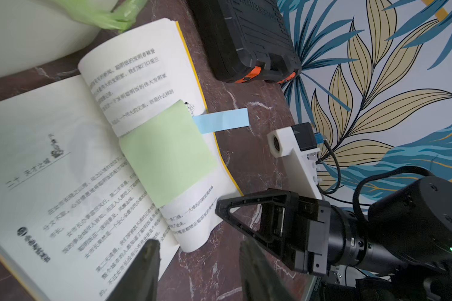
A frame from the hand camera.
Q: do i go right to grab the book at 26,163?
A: No.
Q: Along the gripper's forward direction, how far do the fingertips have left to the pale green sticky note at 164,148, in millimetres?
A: 107 mm.
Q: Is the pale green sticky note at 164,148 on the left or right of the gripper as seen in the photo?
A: Left.
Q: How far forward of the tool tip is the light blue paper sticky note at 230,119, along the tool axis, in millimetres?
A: 132 mm.
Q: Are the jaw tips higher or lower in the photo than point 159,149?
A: Lower.
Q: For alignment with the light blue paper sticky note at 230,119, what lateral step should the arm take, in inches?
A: 1.3 in to the right.
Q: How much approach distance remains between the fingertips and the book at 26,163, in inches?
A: 2.9 in.
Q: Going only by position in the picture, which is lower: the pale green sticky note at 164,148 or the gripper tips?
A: The gripper tips.
